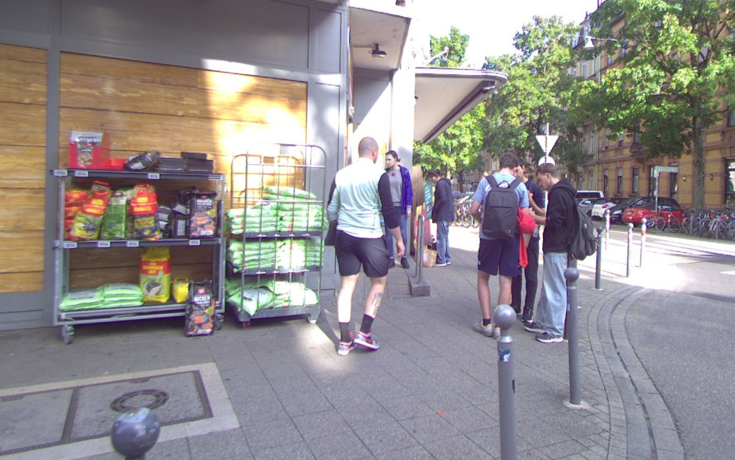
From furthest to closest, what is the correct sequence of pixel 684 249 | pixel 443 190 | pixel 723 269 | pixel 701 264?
pixel 684 249
pixel 701 264
pixel 723 269
pixel 443 190

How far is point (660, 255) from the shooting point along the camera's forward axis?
12.1m

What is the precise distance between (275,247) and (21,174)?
2.34m

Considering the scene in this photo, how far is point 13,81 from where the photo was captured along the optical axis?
4677 millimetres

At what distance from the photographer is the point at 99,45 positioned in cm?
489

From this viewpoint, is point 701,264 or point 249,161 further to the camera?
point 701,264

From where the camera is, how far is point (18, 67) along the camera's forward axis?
4683 millimetres

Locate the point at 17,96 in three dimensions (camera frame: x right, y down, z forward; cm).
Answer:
(-313, -115, 471)

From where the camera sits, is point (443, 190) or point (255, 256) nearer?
point (255, 256)

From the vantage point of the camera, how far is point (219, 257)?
5104 millimetres

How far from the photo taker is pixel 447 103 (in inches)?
511

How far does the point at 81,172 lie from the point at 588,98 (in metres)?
23.8

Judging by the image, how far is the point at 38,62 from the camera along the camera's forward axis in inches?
187

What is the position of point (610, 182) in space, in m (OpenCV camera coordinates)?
(20.97, -3.92, 42.95)

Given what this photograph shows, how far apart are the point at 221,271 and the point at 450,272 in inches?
170

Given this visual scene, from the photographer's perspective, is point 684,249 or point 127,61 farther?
point 684,249

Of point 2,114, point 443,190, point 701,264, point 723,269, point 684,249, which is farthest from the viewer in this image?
point 684,249

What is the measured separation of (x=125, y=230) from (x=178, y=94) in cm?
147

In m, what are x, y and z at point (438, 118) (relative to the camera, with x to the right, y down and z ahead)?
(2.24, -3.37, 15.81)

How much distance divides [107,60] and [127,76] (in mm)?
212

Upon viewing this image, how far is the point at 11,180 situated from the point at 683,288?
351 inches

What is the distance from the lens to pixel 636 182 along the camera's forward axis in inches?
1541

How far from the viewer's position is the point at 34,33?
4.70m
